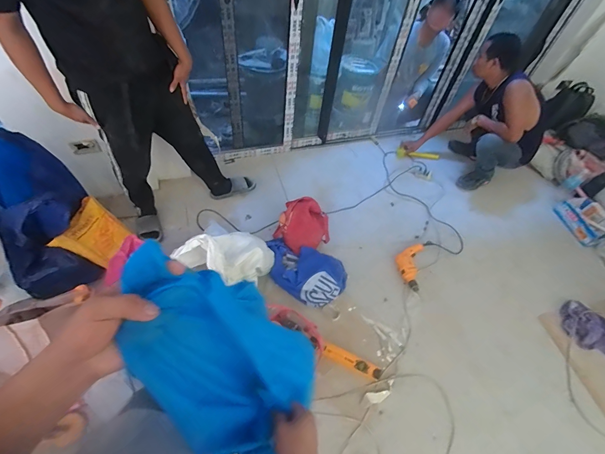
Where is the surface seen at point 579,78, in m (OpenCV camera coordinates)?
(1.814, -0.974, 2.023)

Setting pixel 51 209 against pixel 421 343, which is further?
pixel 421 343

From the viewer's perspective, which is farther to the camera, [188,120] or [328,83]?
[328,83]

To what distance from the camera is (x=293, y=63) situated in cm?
165.9

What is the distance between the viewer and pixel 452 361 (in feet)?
4.435

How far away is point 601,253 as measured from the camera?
1.707 metres

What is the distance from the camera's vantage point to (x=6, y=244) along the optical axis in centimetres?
118.9

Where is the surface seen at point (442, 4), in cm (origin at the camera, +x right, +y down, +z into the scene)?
(87.5, -138.6, 192.7)

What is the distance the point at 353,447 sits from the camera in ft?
3.795

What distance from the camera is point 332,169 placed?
2016 millimetres

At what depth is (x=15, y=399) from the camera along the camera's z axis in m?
0.290

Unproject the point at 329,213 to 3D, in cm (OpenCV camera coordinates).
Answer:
(15.8, -8.0, 179.0)

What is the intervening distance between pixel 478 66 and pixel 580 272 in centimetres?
127.7

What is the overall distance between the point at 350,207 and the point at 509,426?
4.009 feet

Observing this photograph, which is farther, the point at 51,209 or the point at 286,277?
the point at 286,277

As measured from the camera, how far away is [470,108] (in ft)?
6.570

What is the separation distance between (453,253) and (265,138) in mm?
1355

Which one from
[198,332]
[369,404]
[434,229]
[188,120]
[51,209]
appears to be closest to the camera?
[198,332]

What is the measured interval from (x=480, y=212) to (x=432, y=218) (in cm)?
31.5

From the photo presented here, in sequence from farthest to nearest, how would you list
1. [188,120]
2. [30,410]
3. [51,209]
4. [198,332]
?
[188,120] > [51,209] > [198,332] > [30,410]

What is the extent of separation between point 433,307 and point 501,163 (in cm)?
97.4

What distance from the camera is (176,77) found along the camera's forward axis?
118.8cm

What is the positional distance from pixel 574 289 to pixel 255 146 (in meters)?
2.048
